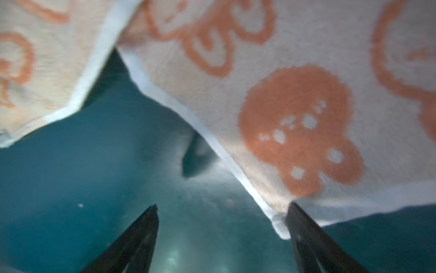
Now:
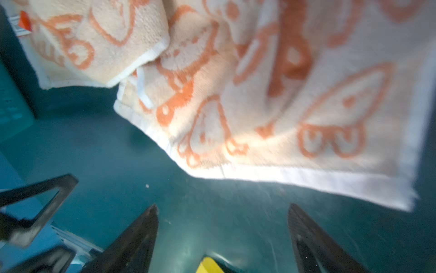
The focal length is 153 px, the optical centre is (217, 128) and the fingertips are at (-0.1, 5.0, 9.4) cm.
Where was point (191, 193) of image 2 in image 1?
[132, 211]
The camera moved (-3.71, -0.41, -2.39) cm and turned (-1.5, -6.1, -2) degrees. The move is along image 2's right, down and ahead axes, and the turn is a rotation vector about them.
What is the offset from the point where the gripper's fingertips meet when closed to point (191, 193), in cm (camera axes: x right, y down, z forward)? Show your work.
Same point in image 1: (132, 211)
Lens distortion: small
With the camera's turn undone = (132, 211) rotated by (1.5, 6.1, 2) degrees = (151, 199)
Shift in x = 151 - 191 = -40 px
Pixels from centre = 151 - 217 = -66 px
Depth = (focal length * move right - pixels from centre * move ahead) / shift = (153 * (-3.71) - (-66) * (-2.39)) / (-40) = (-567.63 - 157.74) / (-40) = -725.37 / (-40) = 18.1 cm
Right of the camera ~ -3.1 cm
Down from the camera ~ 7.2 cm
From the fingertips = (right, down, depth) - fingertips = (-3.1, 7.2, 18.1) - (-0.1, 5.0, 9.4) = (-3.0, 2.2, 8.7) cm
Between the fingers? no
